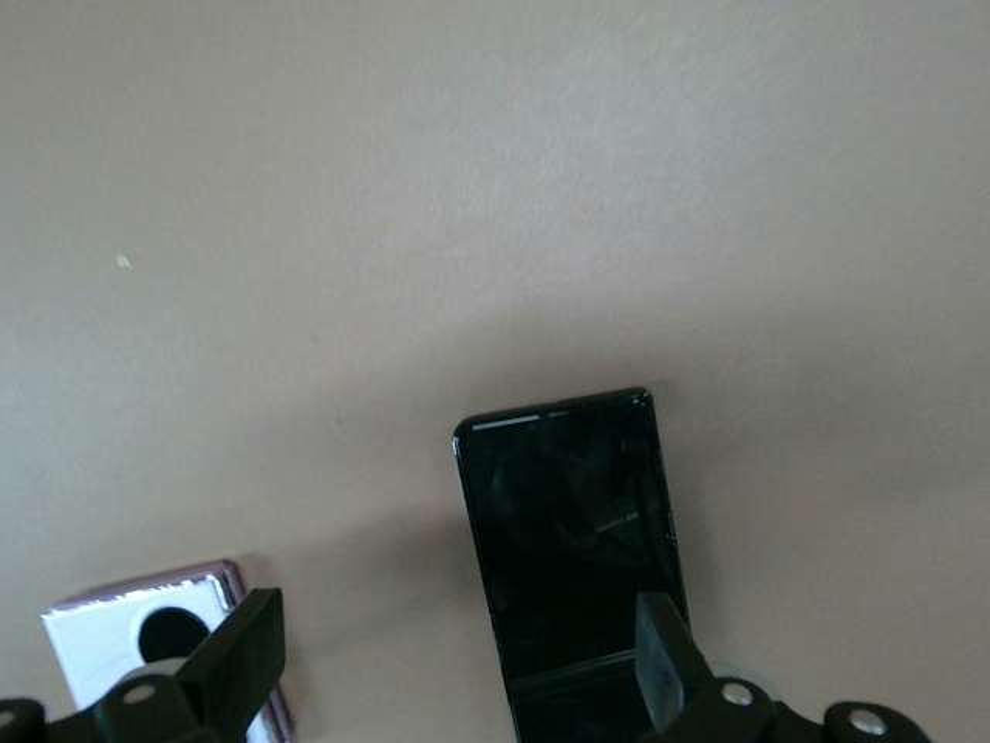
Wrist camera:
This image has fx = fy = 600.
**Question:** How far is the black phone located at 562,479 in front of your fingers, counting only the direction they point? Use centimetres.
**Answer:** The black phone located at 562,479: 4.7 centimeters.

**Question:** Find the left/right offset of the black phone located at 562,479 relative to the tips of the gripper. Use centimetres.
**Answer:** I'd say 3.2 centimeters to the right.

